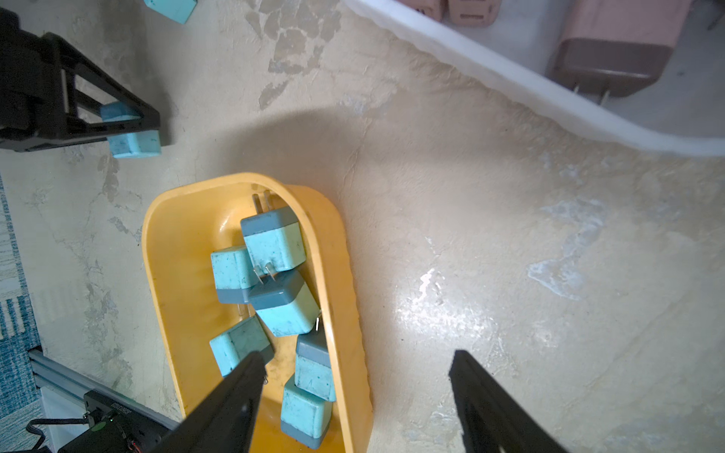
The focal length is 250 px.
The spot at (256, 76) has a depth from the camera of 21.7 cm.
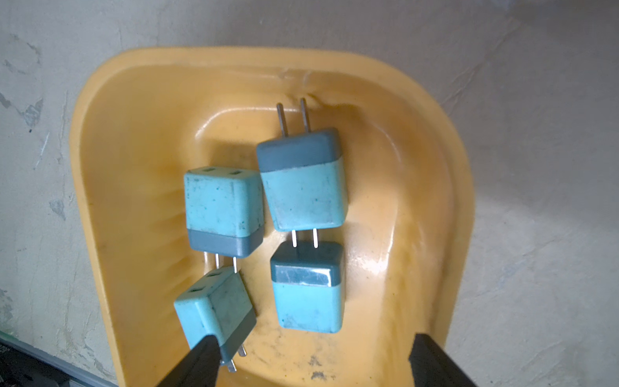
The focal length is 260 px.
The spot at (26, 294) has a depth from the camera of 27.6 cm.
